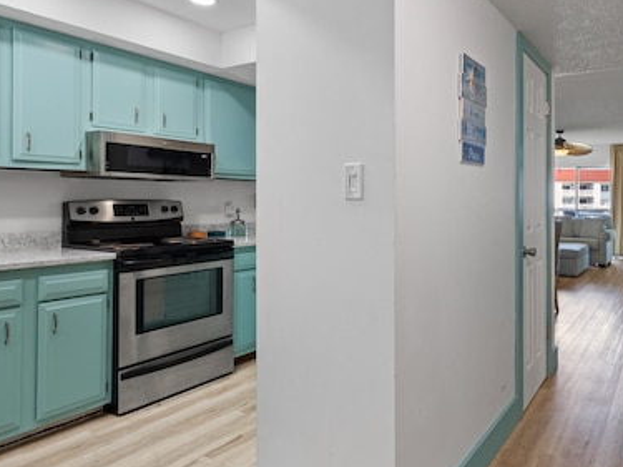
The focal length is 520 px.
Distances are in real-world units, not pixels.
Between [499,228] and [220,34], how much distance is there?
2.42 meters

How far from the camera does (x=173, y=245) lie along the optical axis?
3.26 m

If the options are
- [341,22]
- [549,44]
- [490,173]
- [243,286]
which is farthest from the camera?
[243,286]

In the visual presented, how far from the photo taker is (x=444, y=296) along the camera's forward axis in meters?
1.83

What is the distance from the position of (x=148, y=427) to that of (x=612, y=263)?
881 centimetres

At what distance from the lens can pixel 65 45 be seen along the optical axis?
10.1ft

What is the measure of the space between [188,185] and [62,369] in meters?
1.64

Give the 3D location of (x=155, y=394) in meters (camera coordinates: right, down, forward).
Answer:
(-0.88, 0.93, 3.14)

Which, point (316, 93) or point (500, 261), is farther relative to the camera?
point (500, 261)

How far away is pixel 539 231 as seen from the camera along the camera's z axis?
305 centimetres

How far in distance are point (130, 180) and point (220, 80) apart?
37.9 inches

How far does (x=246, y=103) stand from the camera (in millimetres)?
4103

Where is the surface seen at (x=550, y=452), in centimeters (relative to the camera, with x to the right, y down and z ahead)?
(114, 104, 233)

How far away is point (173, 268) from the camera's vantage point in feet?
10.6

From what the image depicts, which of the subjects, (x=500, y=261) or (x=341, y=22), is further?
(x=500, y=261)

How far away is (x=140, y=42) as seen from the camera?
324cm

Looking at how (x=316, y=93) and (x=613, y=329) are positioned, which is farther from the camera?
(x=613, y=329)

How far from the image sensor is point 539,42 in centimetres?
276

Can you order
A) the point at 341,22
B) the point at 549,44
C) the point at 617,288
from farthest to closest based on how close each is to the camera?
the point at 617,288, the point at 549,44, the point at 341,22

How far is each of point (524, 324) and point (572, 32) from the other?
160cm

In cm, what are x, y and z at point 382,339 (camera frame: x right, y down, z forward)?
(22, 33, 157)

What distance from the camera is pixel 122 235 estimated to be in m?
3.51

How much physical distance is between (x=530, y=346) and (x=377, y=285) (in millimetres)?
1777
